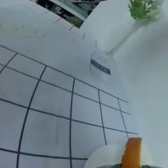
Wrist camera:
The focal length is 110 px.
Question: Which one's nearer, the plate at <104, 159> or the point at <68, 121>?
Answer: the plate at <104, 159>

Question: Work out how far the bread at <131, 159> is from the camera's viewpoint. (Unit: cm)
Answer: about 8.6 centimetres

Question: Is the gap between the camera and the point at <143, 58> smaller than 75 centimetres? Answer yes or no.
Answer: yes

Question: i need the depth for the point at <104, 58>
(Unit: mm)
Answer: about 466 millimetres

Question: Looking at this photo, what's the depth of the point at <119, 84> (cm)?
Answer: about 38.1 centimetres

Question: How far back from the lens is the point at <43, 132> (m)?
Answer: about 0.165 metres

